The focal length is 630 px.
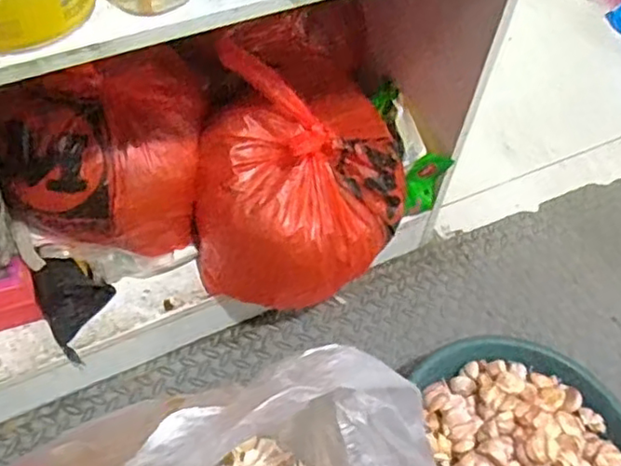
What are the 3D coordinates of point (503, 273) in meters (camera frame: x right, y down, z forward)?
(0.294, 0.062, 0.979)

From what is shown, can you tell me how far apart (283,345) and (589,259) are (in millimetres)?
523

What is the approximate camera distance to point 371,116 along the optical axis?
83.0 cm

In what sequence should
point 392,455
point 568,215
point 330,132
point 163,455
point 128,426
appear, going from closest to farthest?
point 163,455
point 392,455
point 128,426
point 330,132
point 568,215

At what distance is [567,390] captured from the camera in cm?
79.4

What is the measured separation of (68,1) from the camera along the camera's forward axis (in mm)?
444

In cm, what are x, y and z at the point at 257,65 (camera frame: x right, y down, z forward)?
(-5.9, -18.7, 70.1)

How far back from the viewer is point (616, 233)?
1058 millimetres

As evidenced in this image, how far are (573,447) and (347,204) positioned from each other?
0.376 metres

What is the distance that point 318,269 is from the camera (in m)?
0.747

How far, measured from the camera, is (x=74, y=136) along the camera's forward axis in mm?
655

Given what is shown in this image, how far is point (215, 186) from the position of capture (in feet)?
2.408

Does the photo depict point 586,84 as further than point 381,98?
Yes

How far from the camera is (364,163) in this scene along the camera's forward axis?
2.544ft

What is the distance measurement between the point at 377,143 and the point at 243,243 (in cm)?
22.3

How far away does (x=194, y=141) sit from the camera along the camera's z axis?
2.442ft

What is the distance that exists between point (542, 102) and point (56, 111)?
949mm

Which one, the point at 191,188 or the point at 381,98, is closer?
the point at 191,188

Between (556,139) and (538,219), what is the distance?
0.221 m

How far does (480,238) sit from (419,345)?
0.231 m

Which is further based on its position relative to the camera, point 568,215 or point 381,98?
point 568,215

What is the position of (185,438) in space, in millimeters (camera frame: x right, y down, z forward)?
(-79, 130, 395)

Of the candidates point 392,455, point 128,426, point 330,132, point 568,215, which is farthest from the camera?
point 568,215
